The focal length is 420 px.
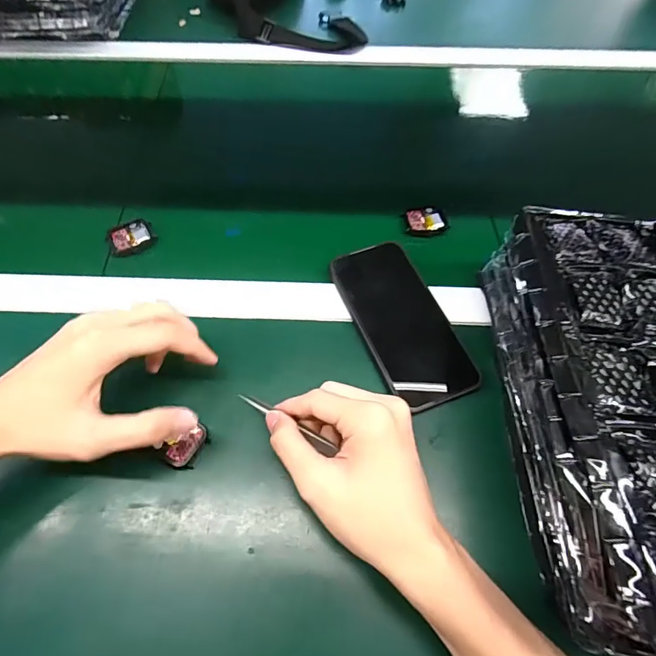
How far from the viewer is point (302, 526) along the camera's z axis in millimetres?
310

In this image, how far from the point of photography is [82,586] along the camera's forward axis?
28.5 cm

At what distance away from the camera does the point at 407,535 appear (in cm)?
25.9

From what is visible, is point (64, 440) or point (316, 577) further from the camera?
point (316, 577)

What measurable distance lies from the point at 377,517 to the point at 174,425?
139 mm

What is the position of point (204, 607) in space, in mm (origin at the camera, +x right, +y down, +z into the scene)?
(-85, 187, 282)

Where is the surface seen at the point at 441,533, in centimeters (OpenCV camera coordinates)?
(6.8, 12.7, 27.3)

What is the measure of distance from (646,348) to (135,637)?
0.39m

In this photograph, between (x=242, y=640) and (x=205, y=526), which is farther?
(x=205, y=526)

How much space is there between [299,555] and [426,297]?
240 mm

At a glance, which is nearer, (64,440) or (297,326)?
(64,440)

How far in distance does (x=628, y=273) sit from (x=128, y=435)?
359 millimetres

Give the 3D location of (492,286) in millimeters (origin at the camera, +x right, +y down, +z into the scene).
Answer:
(147, -38, 395)

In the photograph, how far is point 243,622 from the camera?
0.28 metres

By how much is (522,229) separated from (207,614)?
0.35 meters

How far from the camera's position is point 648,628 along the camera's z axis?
0.21 m

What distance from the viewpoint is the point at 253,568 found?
29.6 centimetres

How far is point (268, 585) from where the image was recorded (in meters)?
0.29

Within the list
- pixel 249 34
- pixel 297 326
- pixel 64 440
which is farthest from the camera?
pixel 249 34

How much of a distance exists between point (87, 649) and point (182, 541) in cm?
8.4

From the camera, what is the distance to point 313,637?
11.07 inches

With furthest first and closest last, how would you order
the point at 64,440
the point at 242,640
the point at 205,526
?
the point at 205,526, the point at 242,640, the point at 64,440

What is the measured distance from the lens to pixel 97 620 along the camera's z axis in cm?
27.8
